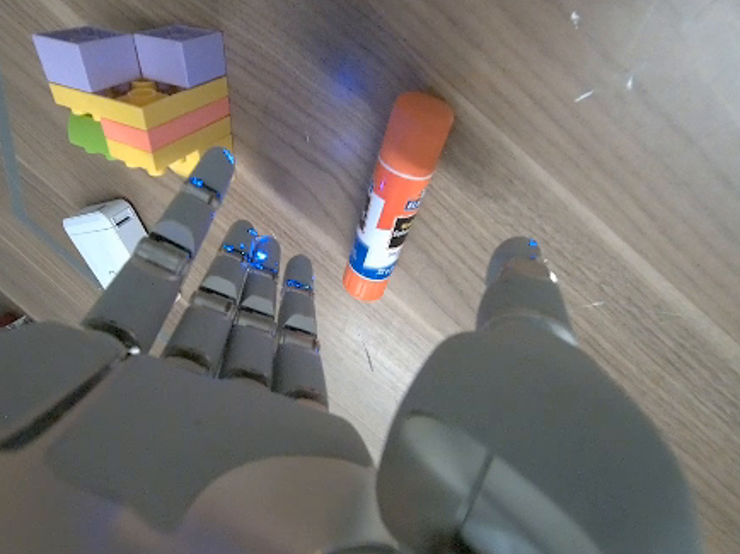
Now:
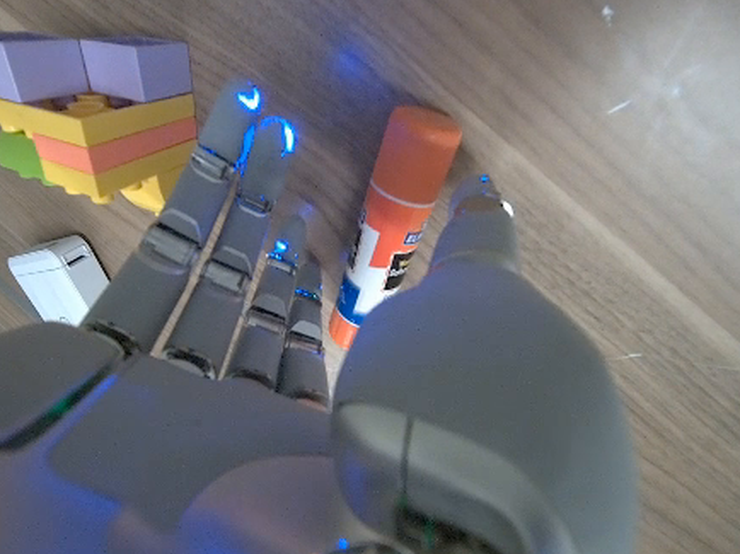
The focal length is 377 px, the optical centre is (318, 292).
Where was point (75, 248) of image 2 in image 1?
[122, 210]
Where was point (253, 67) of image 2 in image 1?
[279, 54]
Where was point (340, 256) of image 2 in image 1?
[353, 219]
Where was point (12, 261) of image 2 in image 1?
[68, 222]
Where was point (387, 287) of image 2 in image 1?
[391, 245]
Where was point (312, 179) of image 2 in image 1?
[330, 152]
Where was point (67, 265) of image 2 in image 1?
[116, 225]
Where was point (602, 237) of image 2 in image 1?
[571, 204]
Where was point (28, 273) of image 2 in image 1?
[82, 232]
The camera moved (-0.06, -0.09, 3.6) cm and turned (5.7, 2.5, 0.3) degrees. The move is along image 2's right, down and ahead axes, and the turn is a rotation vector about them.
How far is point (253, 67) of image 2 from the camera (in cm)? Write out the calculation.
Same point in image 1: (279, 54)
Lens distortion: small, but non-square pixels can throw off triangulation
Depth by eye ≈ 16.7 cm
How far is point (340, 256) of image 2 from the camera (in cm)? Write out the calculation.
Same point in image 1: (353, 219)
Lens distortion: small
Corrected for the turn = (353, 219) rotated by (-5.7, -2.5, -0.3) degrees = (336, 257)
Parallax in x = 336 - 340 = -4 px, too small to triangulate
Depth by eye ≈ 19.5 cm
